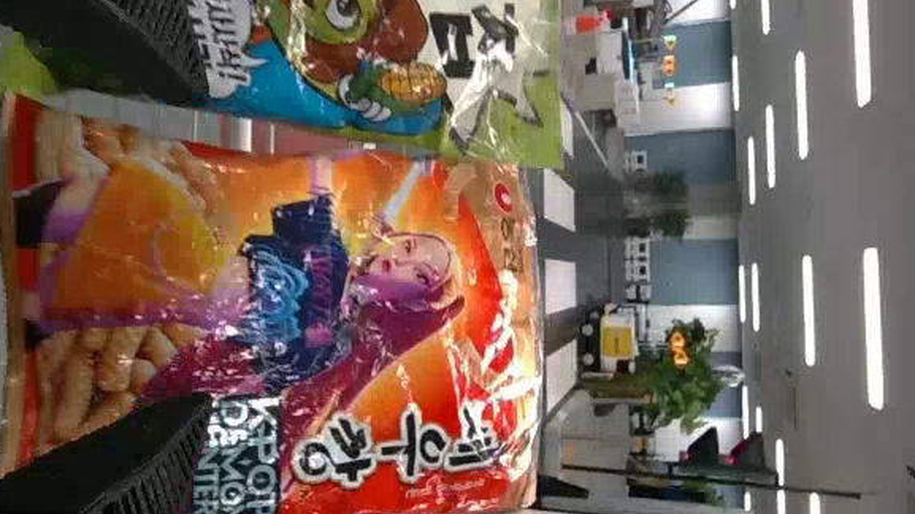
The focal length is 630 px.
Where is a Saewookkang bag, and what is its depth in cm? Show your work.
Pixel: (344, 297)
Endpoints: (10, 311), (537, 343)
Size in the image = √((537 − 10)² + (343 − 311)²) = 528 px
True size ≈ 20.4 cm
Distance = focal length × true size ÷ size in the image = 630 × 20.4 ÷ 528 = 24.3 cm
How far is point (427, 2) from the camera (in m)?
0.25
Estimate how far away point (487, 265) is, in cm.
27.3
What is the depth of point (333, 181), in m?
0.25
